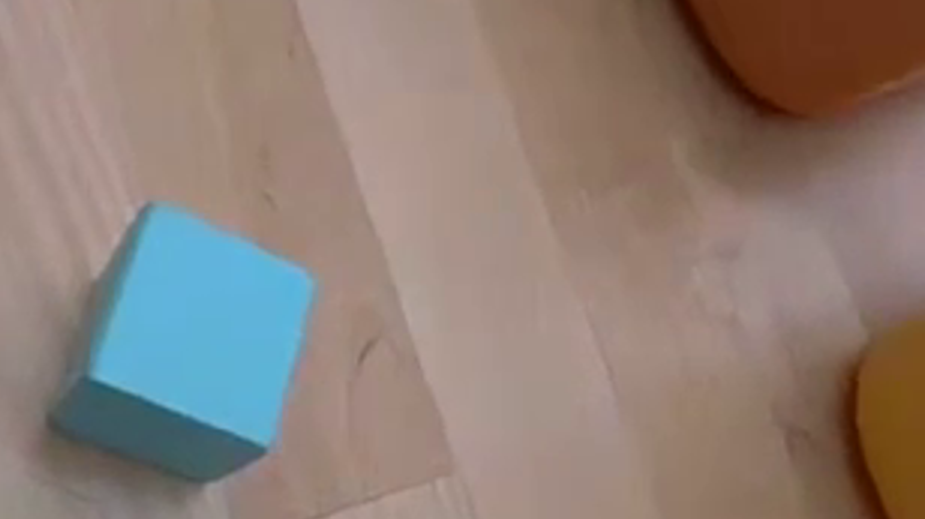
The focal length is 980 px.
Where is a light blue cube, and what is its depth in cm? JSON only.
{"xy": [181, 343], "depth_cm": 14.1}
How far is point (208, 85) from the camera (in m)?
0.189
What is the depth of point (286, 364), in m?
0.148
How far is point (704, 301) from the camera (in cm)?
23.5
